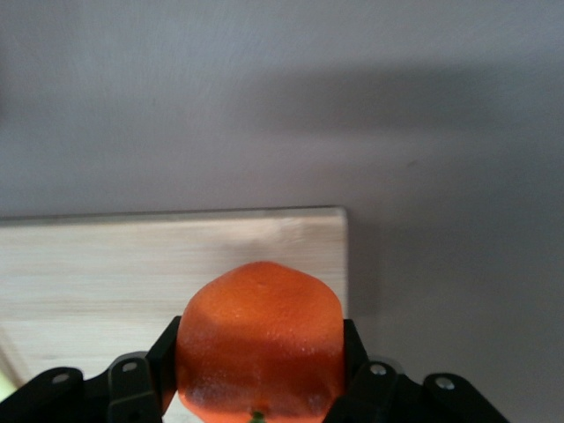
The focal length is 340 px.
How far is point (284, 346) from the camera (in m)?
0.12
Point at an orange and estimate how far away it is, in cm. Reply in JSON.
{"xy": [261, 348], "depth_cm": 11.8}
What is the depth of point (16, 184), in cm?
21.9
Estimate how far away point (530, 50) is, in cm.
17.2
